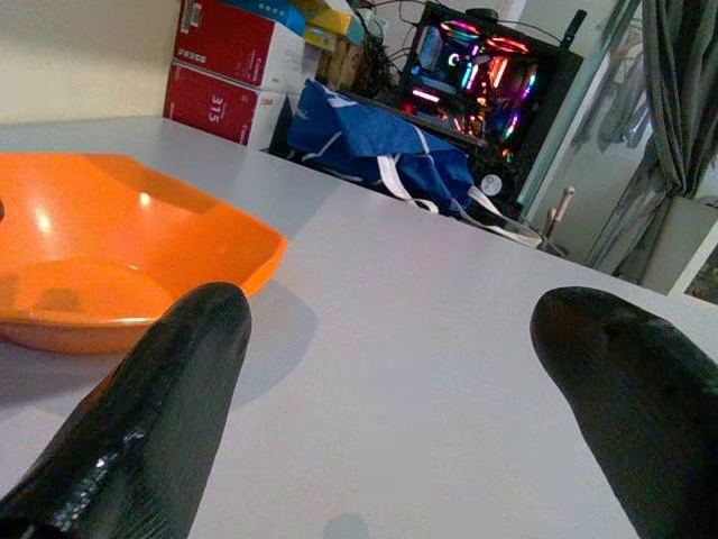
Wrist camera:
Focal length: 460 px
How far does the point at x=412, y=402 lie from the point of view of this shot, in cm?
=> The camera is 25.9 centimeters from the point at x=412, y=402.
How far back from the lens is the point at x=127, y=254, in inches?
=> Looks like 11.7 inches.
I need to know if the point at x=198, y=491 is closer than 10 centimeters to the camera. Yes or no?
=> Yes
